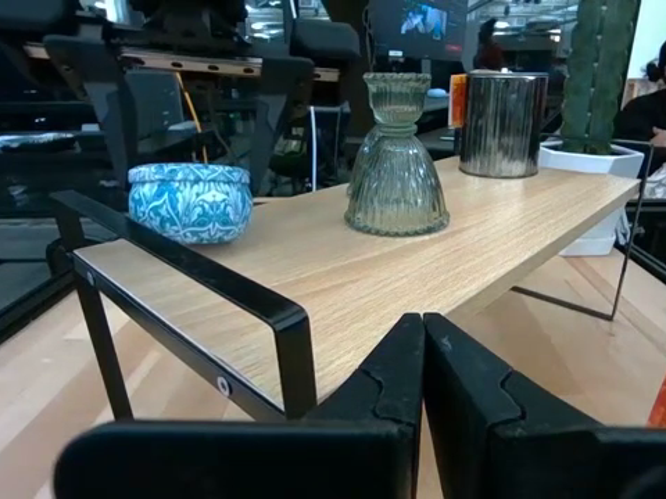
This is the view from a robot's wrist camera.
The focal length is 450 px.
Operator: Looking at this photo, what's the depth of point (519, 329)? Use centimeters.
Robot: 43.0 cm
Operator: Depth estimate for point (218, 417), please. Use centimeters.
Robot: 33.4 cm
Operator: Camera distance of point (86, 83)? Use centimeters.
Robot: 25.1 cm
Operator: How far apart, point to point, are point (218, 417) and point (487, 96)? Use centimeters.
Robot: 34.9 cm
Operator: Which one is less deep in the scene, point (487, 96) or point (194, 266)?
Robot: Point (194, 266)
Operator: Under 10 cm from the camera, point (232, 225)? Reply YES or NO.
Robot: NO
